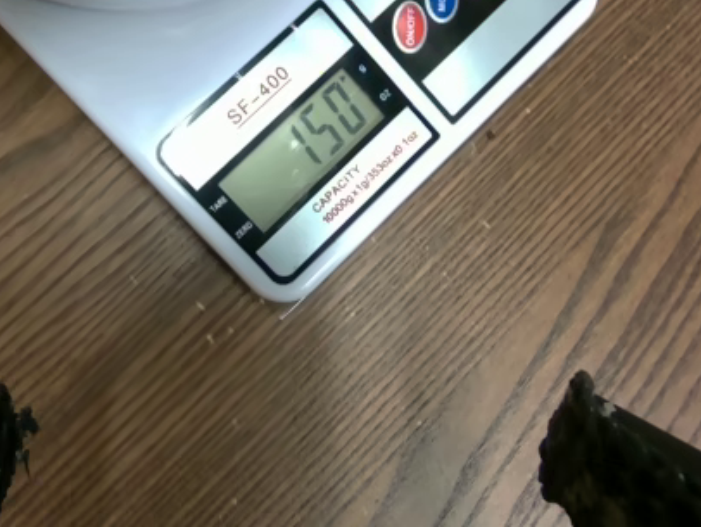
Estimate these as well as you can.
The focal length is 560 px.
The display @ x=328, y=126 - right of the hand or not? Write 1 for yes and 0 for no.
1
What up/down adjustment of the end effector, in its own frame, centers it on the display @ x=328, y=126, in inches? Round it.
Up by 1 inch.
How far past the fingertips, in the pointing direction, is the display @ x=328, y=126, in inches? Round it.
4 inches.
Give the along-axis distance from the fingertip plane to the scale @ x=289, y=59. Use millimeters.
99 millimeters.
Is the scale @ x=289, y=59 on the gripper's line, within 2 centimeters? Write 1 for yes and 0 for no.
0
